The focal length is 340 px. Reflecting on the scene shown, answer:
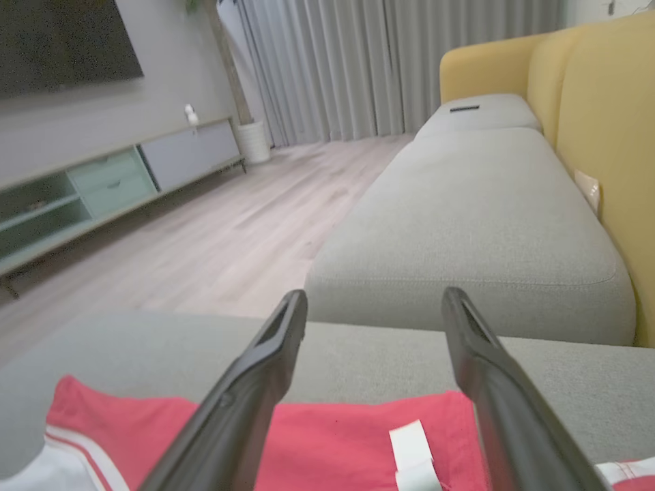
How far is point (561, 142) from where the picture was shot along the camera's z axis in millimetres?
1109

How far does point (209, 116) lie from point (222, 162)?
640mm

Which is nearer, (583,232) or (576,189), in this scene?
(583,232)

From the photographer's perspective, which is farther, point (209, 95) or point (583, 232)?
point (209, 95)

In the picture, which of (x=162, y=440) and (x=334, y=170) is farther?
(x=334, y=170)

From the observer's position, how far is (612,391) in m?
0.255

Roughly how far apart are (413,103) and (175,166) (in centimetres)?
226.0

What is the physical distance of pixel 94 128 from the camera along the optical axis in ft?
8.003

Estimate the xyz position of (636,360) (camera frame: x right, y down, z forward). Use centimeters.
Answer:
(30.4, 11.2, 28.4)

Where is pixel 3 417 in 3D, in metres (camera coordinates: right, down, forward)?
(-0.391, 0.206, 0.417)

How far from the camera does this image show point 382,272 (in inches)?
22.83

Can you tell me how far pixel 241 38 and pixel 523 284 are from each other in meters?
4.132

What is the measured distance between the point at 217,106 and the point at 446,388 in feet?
11.824

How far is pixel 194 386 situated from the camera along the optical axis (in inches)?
15.01

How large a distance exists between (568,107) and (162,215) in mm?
2441

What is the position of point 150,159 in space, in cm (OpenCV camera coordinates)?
(-114.8, -55.4, 239.1)

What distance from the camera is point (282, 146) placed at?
420.7 cm

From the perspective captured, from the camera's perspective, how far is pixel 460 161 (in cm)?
95.0

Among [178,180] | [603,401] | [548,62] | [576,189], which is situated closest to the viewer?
[603,401]

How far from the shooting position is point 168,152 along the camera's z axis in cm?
251.1

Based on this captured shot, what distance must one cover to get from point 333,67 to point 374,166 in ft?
5.191

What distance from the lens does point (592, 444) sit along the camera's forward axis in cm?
21.6

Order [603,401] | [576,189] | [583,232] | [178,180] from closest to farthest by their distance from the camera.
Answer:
[603,401], [583,232], [576,189], [178,180]
